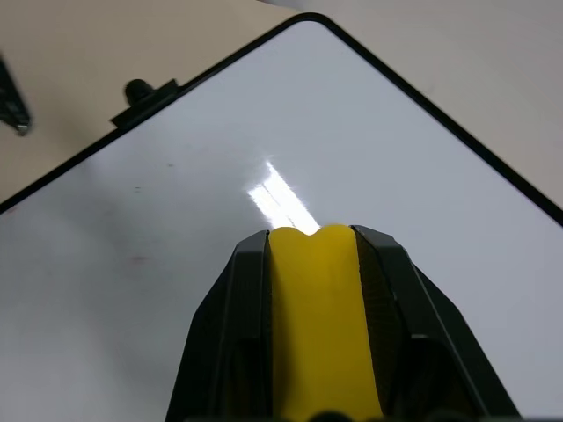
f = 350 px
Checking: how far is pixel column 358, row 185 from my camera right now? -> That's 12.5 centimeters.
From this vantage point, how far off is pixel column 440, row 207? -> Its depth is about 11.8 centimeters.
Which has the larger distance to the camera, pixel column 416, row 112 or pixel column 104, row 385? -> I think pixel column 416, row 112.
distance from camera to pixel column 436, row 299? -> Pixel column 436, row 299 sits about 6.8 centimeters away.
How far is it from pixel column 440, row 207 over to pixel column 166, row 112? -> approx 11.1 centimeters
